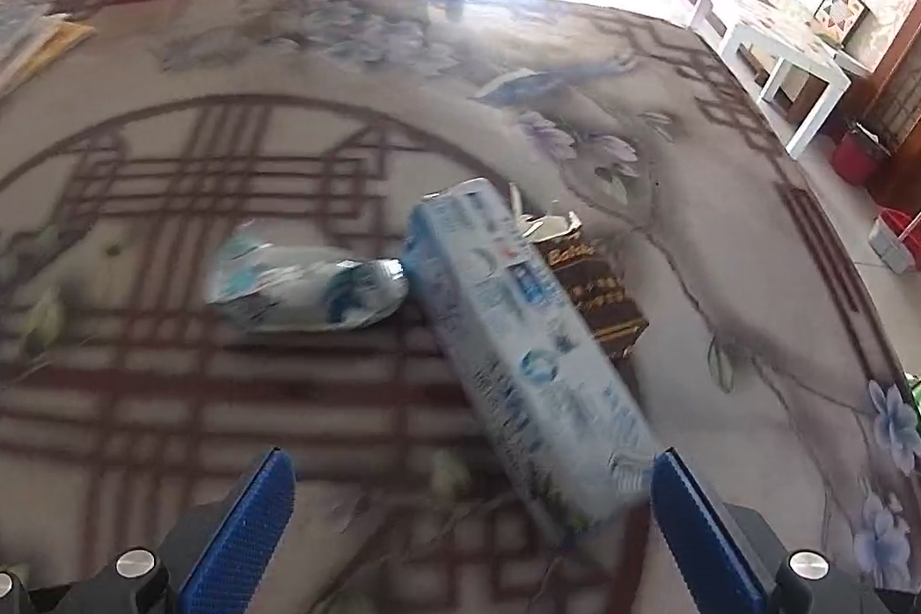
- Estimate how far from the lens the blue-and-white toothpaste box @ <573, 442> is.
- approx. 175 millimeters
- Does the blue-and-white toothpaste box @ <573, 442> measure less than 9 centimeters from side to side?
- yep
